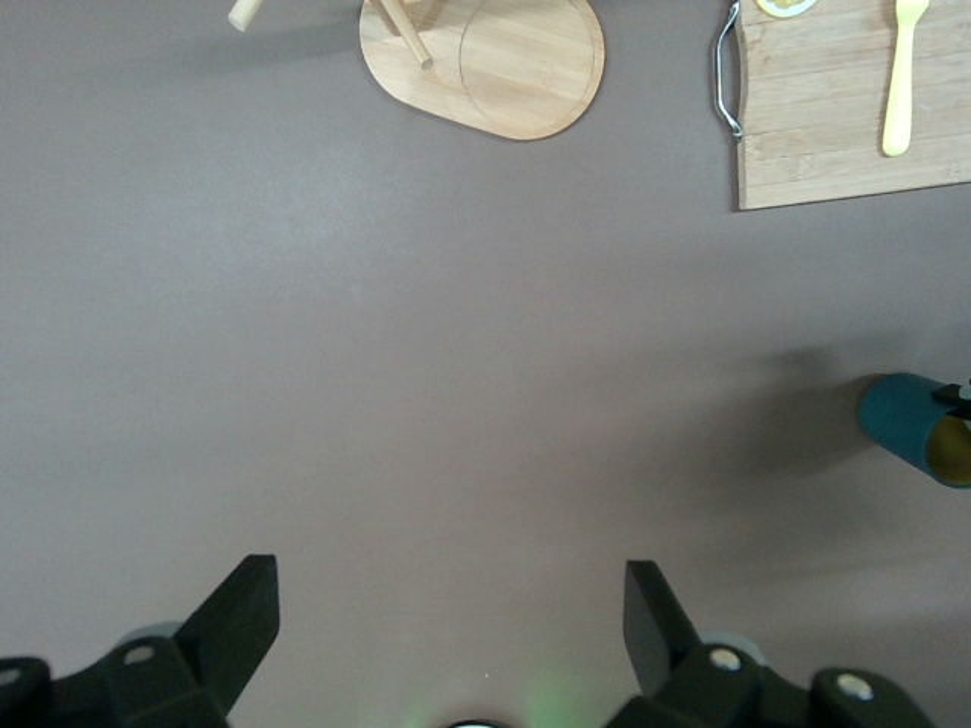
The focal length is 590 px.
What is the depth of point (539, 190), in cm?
55.2
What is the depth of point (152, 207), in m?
0.562
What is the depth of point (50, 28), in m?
0.528
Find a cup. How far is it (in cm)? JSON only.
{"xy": [914, 428], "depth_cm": 50.3}
